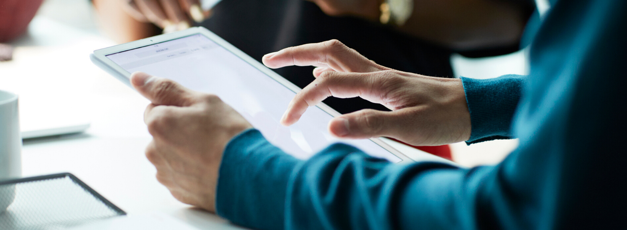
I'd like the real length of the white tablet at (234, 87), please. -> roughly 0.230 meters
